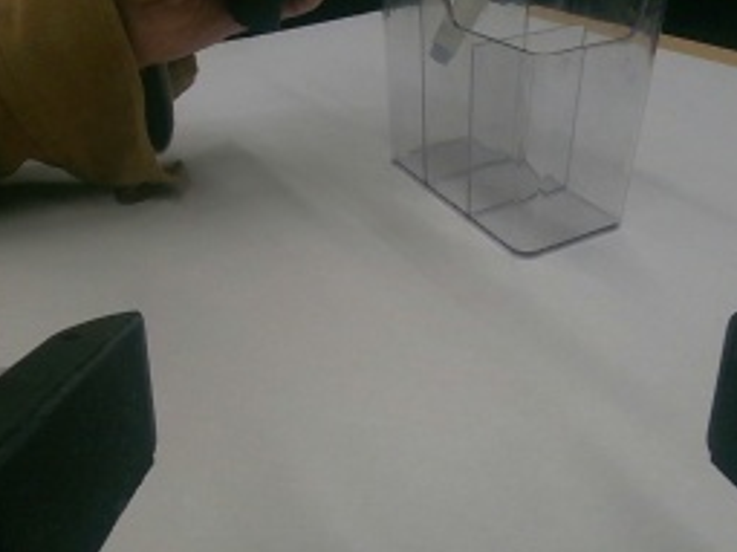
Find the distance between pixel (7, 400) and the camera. 65 millimetres
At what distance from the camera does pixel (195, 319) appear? 246 millimetres
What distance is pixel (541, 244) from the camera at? 281 millimetres
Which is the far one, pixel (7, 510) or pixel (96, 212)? pixel (96, 212)
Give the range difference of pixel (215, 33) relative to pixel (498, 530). 148 millimetres
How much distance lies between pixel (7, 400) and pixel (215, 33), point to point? 285 millimetres
